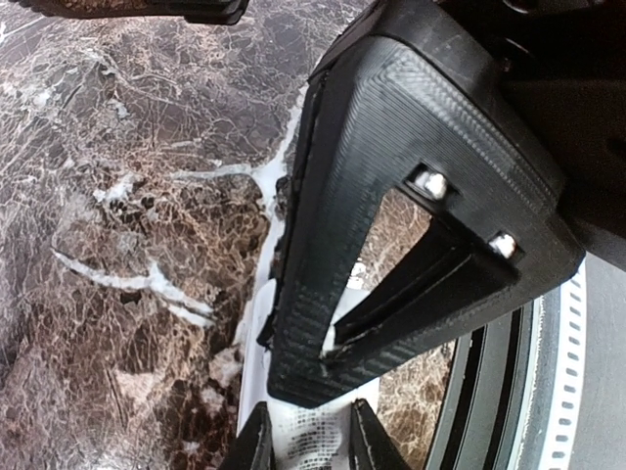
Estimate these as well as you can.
What's the depth to the spot at (177, 215)? I need it in inches. No need to be exact. Tell me briefly. -> Approximately 5 inches.
What's the depth to the spot at (399, 386)? I need it in inches. No need to be exact. Tell me briefly. -> Approximately 5 inches.
What's the depth to the spot at (176, 55)? I need it in inches. No need to be exact. Tell me briefly. -> Approximately 6 inches.
What's the depth to the spot at (376, 301)? I need it in inches. No need to be exact. Tell me briefly. -> Approximately 3 inches.
What's the depth to the spot at (505, 444)? I need it in inches. No need to be exact. Tell me briefly. -> Approximately 5 inches.
What's the depth to the spot at (220, 50)? I need it in inches. No need to be exact. Tell me briefly. -> Approximately 7 inches.
How far apart, point to point, are the spot at (177, 215) and the spot at (505, 444)? I need it in inches. No need to be exact. Tell me briefly. -> Somewhere around 8 inches.
Measure the straight-line distance from the spot at (220, 50) to the spot at (176, 55). I need it in inches. No need to be exact. Tell me briefly. -> They're about 1 inch apart.
